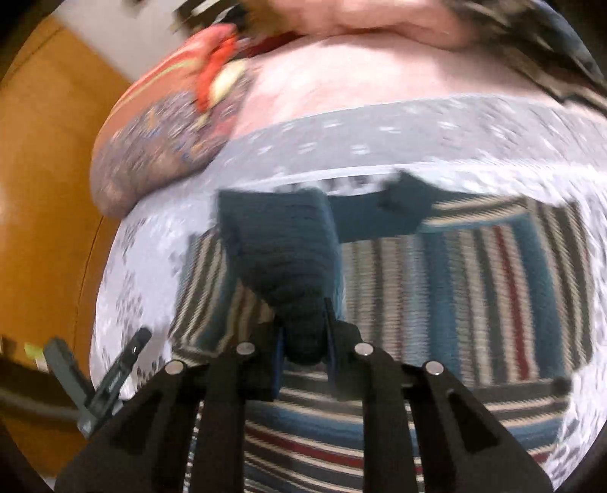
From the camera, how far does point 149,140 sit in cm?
36.8

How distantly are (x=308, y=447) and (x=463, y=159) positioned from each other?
0.382 meters

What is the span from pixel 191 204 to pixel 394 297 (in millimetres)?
415

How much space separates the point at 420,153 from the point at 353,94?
20.5 cm

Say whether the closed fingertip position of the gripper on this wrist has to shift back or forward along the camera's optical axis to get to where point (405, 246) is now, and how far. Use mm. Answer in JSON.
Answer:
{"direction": "forward", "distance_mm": 83}

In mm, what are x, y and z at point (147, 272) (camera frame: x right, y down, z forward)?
(-352, 53, 432)

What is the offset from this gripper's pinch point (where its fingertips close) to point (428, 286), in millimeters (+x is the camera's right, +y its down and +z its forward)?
(113, -2, 60)

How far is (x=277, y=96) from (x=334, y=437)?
0.640 metres

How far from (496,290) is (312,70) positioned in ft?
1.999

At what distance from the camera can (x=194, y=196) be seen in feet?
1.437

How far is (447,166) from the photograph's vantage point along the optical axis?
9.33 inches

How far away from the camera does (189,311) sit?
308mm

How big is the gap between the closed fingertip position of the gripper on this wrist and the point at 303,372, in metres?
0.128

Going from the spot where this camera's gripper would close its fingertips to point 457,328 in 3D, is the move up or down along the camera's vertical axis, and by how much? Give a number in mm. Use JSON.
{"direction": "down", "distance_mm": 35}

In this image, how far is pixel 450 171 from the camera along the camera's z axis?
23.4 cm

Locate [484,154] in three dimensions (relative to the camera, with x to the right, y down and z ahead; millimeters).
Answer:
(234, -123, 216)

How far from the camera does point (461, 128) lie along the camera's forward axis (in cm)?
24.1

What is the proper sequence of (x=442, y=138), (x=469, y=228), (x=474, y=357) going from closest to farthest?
(x=474, y=357) < (x=469, y=228) < (x=442, y=138)

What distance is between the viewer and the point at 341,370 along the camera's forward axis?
70 mm

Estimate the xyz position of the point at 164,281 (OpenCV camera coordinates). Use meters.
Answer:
(-0.274, 0.063, 0.392)

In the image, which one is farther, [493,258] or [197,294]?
[197,294]

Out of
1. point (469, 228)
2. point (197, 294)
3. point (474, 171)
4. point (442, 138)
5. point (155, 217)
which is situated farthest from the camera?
point (155, 217)

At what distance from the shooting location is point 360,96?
352 mm

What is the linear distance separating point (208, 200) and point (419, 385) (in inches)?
17.10

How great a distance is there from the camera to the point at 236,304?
0.284m

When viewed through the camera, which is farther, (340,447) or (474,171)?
(474,171)

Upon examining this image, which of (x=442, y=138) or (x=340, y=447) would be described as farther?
(x=442, y=138)
